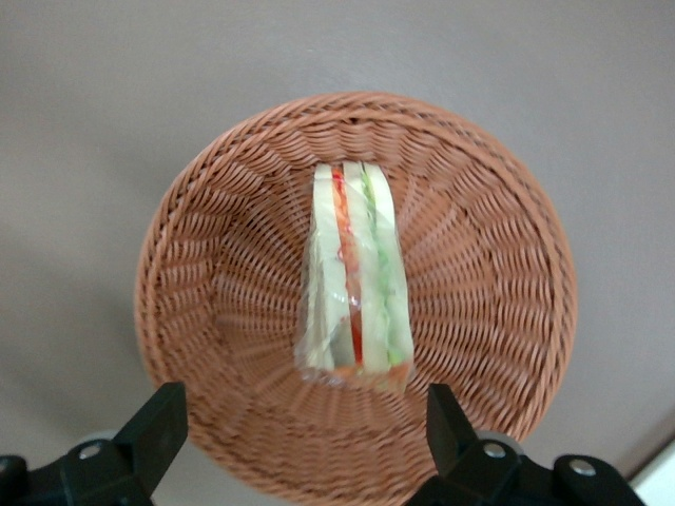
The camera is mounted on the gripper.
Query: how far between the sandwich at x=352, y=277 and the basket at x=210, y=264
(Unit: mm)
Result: 138 mm
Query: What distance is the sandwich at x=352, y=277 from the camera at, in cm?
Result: 22.2 cm
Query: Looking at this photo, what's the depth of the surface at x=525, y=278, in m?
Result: 0.281 m
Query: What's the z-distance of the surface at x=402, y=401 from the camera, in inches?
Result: 12.9 in
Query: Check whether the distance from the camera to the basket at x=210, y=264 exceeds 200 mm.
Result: yes
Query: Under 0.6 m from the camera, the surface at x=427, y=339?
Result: yes
